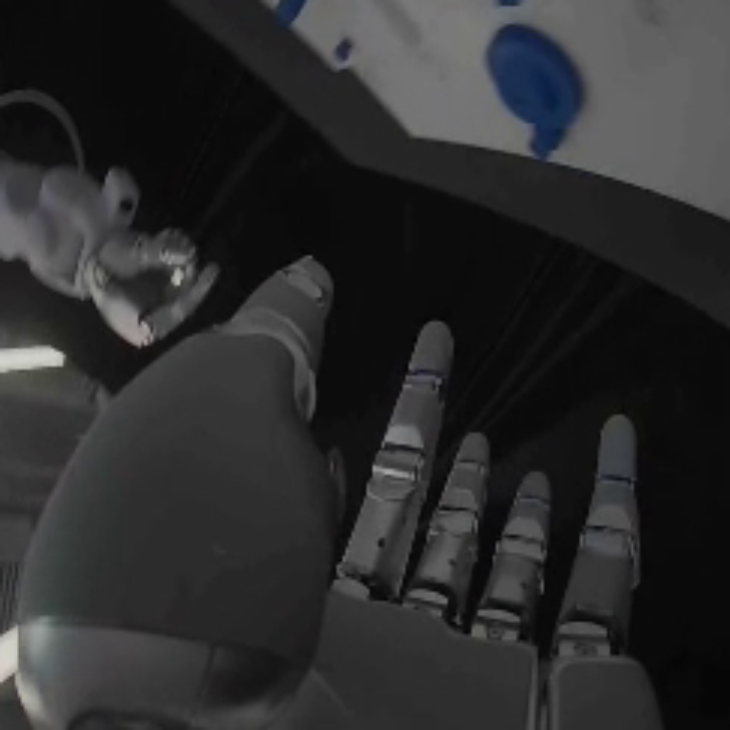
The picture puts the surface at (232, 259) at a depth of 124 cm.
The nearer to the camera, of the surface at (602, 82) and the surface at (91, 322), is the surface at (602, 82).
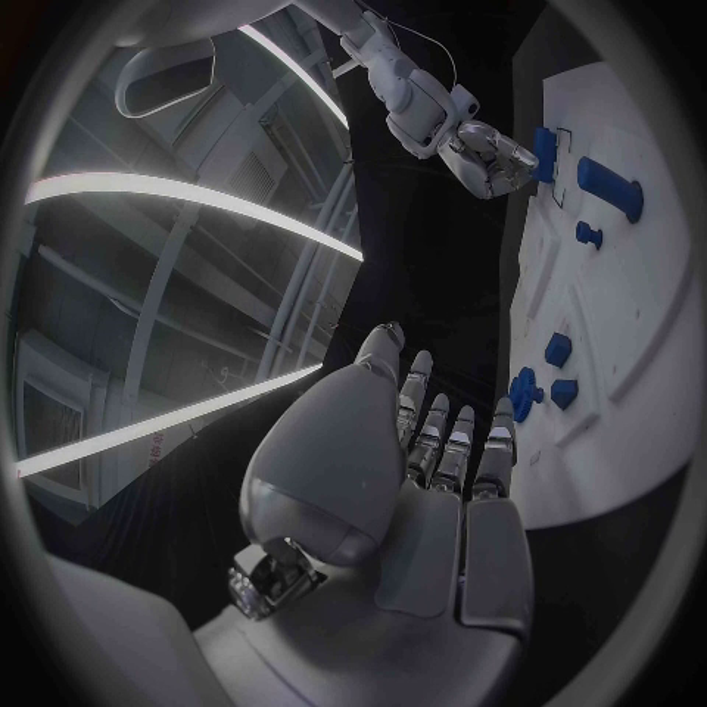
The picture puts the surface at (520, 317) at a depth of 26 cm.
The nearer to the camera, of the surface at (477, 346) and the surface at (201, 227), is the surface at (477, 346).
